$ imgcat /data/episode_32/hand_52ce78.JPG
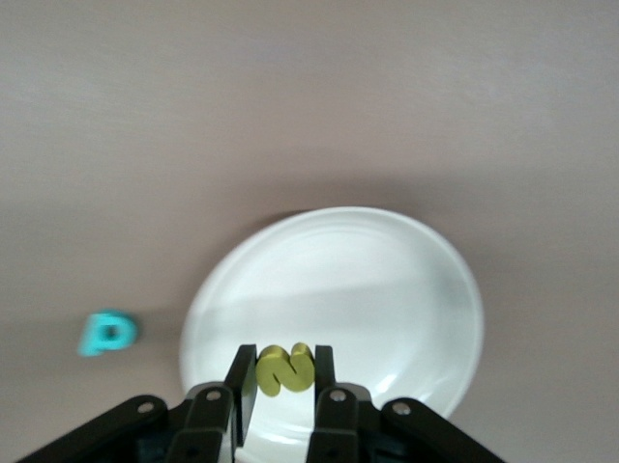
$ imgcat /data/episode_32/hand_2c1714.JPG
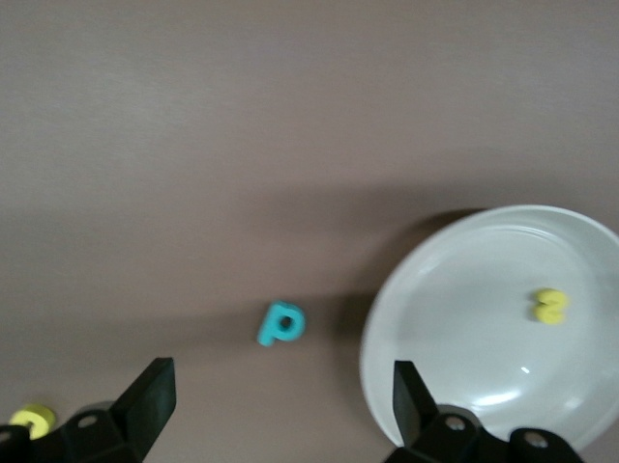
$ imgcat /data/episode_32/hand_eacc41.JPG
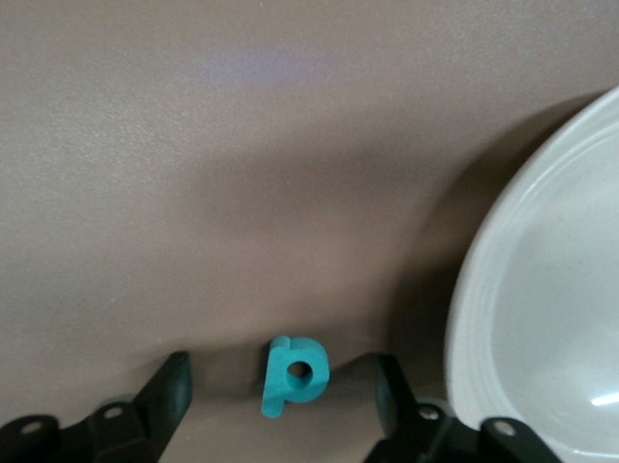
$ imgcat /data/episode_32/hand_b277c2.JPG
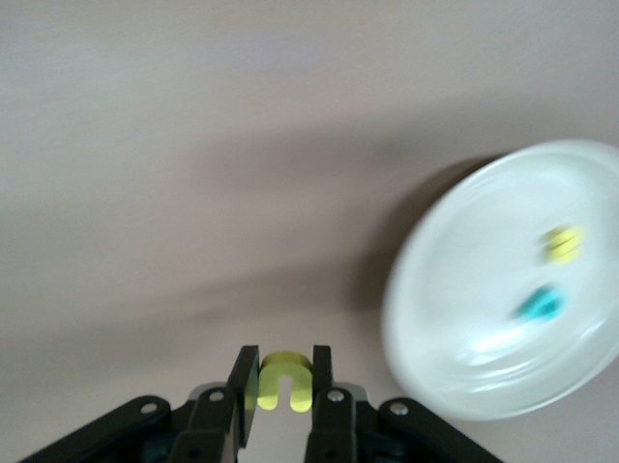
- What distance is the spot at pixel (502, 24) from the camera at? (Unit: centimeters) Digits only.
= 21.6
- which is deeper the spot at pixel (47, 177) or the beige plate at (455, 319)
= beige plate at (455, 319)
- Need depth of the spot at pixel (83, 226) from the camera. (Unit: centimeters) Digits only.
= 21.0
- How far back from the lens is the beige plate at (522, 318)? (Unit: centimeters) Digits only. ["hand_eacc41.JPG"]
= 14.5
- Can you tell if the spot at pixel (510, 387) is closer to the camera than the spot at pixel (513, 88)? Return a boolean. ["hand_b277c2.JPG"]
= false
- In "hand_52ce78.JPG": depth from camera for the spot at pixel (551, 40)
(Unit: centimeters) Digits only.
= 24.4
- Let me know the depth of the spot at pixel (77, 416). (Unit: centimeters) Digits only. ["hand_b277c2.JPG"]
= 24.5
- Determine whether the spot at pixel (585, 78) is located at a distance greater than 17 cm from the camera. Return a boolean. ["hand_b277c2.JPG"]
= true
